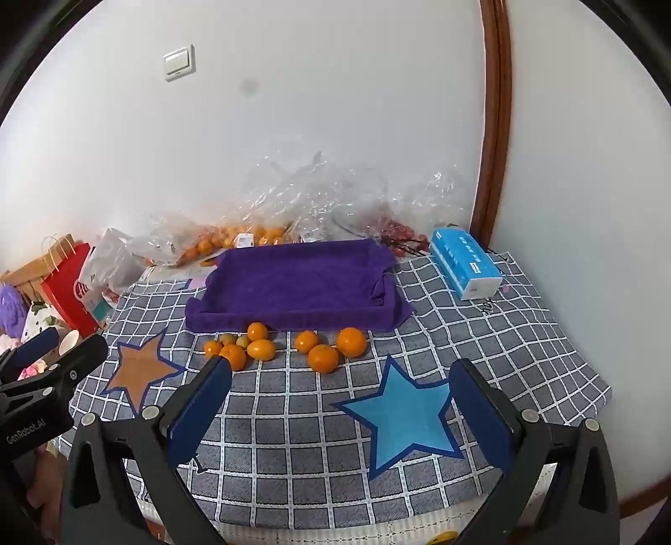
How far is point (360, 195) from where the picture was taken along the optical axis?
1.711 feet

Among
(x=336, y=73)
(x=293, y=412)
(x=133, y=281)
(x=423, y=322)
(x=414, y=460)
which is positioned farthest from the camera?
(x=133, y=281)

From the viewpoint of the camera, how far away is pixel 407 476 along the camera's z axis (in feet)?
0.744

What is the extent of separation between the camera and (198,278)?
0.519 meters

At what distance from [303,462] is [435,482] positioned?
15.5 cm

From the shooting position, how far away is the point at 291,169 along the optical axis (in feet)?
1.919

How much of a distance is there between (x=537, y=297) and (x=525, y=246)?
147 millimetres

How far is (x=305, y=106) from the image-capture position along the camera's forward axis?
1.605ft

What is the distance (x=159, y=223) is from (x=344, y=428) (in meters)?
0.528

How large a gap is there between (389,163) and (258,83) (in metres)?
0.383

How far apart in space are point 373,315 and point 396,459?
0.214m

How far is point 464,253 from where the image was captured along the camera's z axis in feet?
1.442

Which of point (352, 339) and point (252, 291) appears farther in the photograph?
point (252, 291)

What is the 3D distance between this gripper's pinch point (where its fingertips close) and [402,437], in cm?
21.1

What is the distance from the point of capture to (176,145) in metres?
0.495

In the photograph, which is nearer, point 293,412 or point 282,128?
point 293,412

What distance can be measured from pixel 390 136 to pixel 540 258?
463 millimetres

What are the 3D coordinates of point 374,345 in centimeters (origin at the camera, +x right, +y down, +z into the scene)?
(4.9, 8.8, 37.0)

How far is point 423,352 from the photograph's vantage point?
352mm

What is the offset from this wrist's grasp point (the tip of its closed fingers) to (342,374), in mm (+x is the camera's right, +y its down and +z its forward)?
(2, 86, 211)

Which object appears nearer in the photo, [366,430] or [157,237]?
[366,430]

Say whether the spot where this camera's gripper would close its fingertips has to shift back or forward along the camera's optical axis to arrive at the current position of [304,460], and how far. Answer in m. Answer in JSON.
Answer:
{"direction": "forward", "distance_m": 0.118}

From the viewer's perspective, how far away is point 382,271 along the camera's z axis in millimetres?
459

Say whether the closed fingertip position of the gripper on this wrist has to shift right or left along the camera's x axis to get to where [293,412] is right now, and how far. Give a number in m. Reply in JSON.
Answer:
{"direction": "left", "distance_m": 0.060}

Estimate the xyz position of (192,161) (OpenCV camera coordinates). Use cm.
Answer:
(-38.4, -32.2, 53.1)

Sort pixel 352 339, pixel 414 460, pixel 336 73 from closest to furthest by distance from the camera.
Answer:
pixel 414 460 < pixel 352 339 < pixel 336 73

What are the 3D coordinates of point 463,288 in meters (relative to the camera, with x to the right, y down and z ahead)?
(0.215, 0.005, 0.417)
